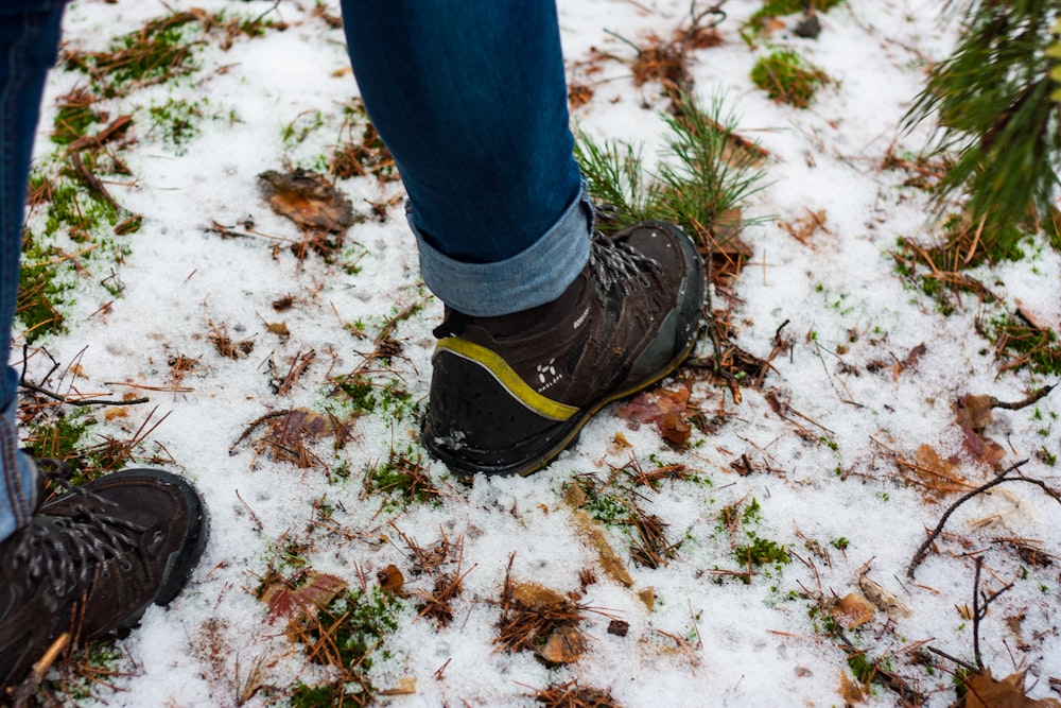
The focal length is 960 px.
[request] Can I get the width of the green pine foliage @ (x=679, y=177) (centimetres)? No need to be exact.
[reply] 19 cm
[request] Any idea how wide the brown hiking boot @ (x=564, y=354) is (centimetres)? No need to be exact.
[reply] 10 cm
[request] Given the rolled jeans cuff @ (x=512, y=272) and the small twig @ (x=79, y=401), return the one closer to the camera.
[reply] the rolled jeans cuff
[request] From end to end, how long is the brown hiking boot @ (x=564, y=354) (centimetres)? No need to be exact.
[reply] 28 cm
[request] What is the longest dimension of the rolled jeans cuff @ (x=512, y=272) (centimetres)? No need to be exact.
[reply] 12 cm
